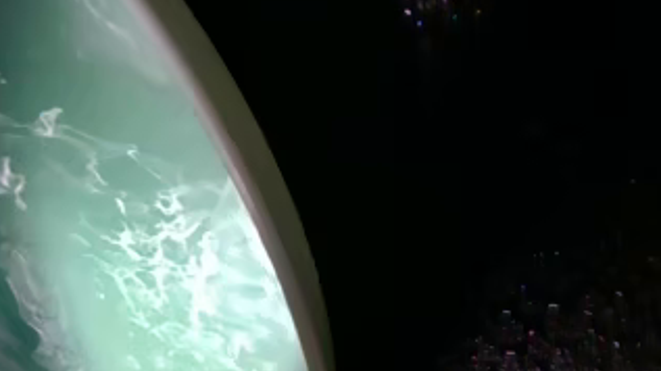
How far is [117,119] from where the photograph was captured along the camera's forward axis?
0.299ft

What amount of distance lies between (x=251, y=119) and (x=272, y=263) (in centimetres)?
1.9

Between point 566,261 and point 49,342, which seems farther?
point 49,342

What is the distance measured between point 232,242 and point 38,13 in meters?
0.039

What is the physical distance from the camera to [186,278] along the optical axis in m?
0.096

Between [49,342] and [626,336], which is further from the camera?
[49,342]

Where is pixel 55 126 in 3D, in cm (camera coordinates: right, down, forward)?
(-3.9, -0.8, 9.5)

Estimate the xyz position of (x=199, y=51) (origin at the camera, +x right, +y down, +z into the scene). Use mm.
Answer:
(-16, -16, 82)

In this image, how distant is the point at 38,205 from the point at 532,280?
7.1 centimetres

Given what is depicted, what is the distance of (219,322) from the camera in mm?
97

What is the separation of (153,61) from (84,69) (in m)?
0.011

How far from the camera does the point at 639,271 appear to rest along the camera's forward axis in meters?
0.077

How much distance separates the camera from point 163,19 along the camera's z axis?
81mm

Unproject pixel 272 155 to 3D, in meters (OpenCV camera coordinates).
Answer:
(-0.007, -0.004, 0.086)

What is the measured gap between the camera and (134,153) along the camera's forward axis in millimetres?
92

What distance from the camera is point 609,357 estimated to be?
0.083 meters

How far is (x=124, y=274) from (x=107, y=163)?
17 millimetres

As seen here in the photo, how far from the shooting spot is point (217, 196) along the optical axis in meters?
0.089

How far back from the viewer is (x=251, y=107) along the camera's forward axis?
0.276 ft

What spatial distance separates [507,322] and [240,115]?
4.2 cm
